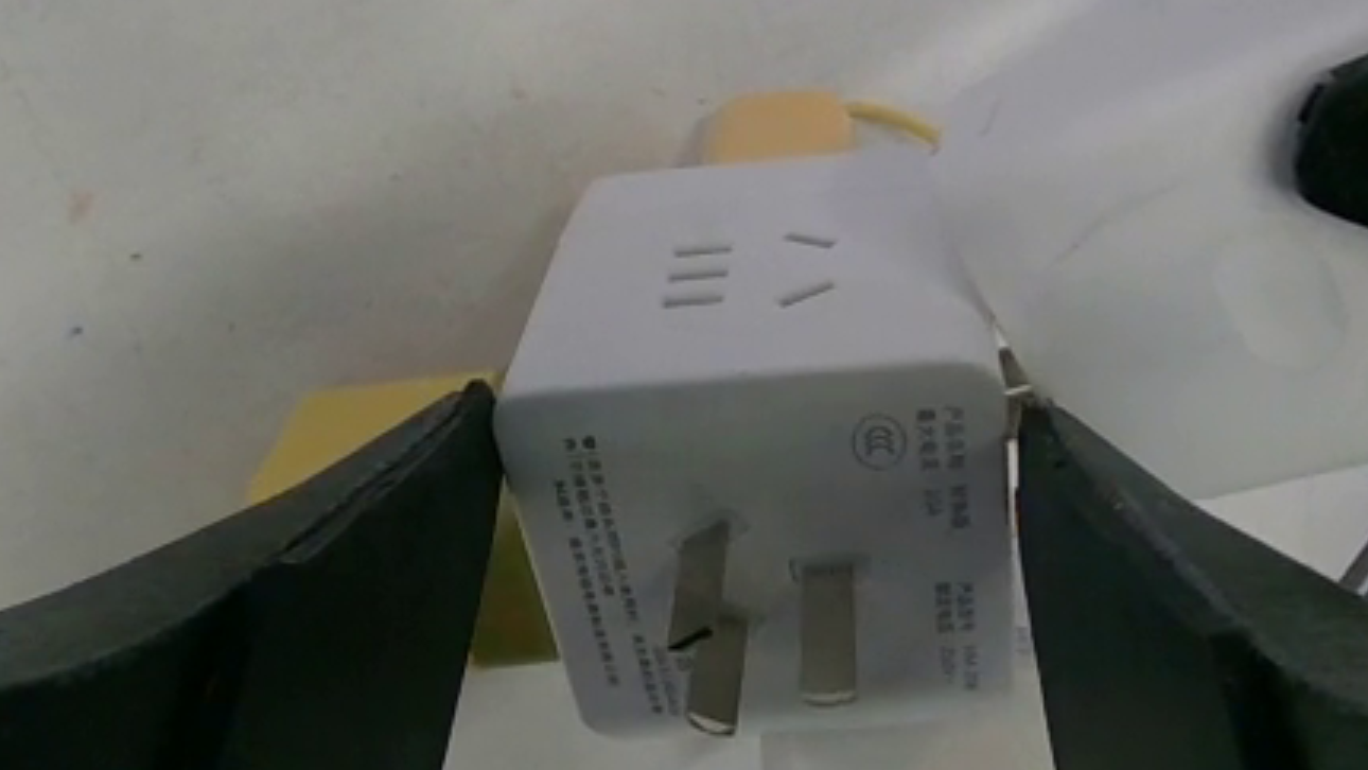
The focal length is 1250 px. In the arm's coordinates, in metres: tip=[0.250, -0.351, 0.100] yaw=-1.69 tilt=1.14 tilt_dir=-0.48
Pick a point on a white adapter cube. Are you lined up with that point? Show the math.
White adapter cube: at (752, 421)
Spot straight below the gripper: (757, 426)
Offset right in the image ≈ -0.007 m
Offset up in the image ≈ 0.001 m
Image right, in the arm's axes = (cos(yaw), sin(yaw)) = (cos(-1.69), sin(-1.69)) = (-0.119, -0.993)
Image up, in the arm's axes = (-sin(yaw), cos(yaw)) = (0.993, -0.119)
Move = offset right * image right + offset up * image up = -0.007 * (-0.119, -0.993) + 0.001 * (0.993, -0.119) = (0.002, 0.007) m
New position = tip + move = (0.250, -0.351) + (0.002, 0.007) = (0.252, -0.344) m
Distance to move = sqrt(0.002^2 + 0.007^2) = 0.007 m
Lined up (within 0.02 m)? 0.007 < 0.02, so yes
